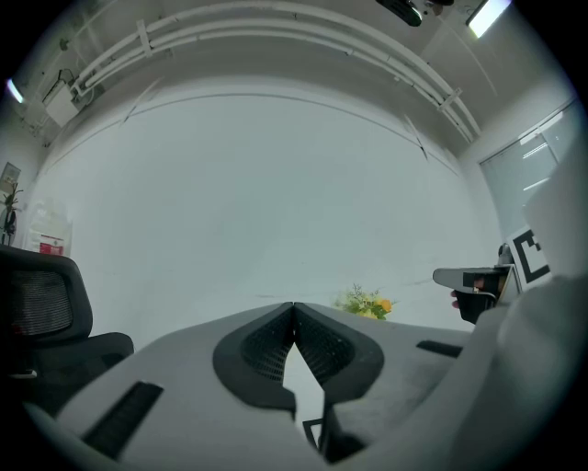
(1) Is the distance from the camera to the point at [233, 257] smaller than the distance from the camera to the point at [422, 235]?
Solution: yes
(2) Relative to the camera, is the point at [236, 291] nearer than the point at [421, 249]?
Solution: yes
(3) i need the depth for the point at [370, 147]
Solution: 68.5 centimeters
